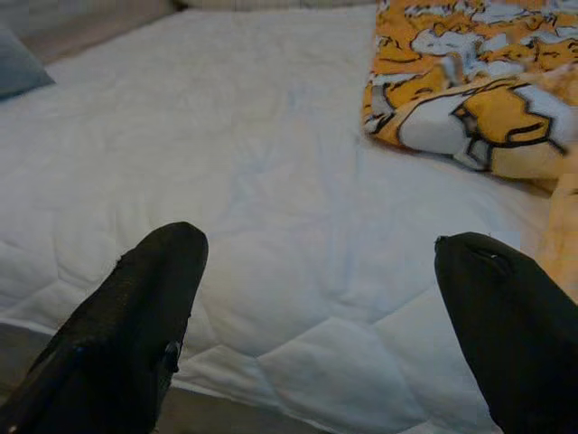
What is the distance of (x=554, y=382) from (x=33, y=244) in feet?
1.565

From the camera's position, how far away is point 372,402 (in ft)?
1.026

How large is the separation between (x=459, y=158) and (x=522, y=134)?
0.069 metres

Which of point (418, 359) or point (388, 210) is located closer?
point (418, 359)

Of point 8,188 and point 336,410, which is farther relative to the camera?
point 8,188

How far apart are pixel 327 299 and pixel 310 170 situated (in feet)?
0.583

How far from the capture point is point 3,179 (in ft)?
1.549

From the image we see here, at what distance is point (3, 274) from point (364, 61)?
26.91 inches

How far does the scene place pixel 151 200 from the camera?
425mm

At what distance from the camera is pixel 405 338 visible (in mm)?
310

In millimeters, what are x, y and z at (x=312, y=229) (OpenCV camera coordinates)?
(20, 10, 377)

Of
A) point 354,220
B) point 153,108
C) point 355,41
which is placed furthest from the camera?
point 355,41

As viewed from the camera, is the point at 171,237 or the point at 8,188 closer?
the point at 171,237

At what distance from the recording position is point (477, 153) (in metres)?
0.406

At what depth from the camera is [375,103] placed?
559 millimetres

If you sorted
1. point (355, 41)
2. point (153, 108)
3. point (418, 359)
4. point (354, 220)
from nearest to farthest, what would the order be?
1. point (418, 359)
2. point (354, 220)
3. point (153, 108)
4. point (355, 41)

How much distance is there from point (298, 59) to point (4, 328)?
67.5 cm

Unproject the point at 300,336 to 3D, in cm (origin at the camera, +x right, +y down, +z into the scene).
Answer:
(0.6, 10.4, 32.7)

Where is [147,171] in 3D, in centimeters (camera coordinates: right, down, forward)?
(-18.5, -6.1, 46.6)

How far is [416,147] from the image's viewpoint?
1.499 ft

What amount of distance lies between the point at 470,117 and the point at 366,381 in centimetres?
29.8

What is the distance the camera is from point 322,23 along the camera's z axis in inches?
38.41

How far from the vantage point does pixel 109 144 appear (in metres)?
0.525
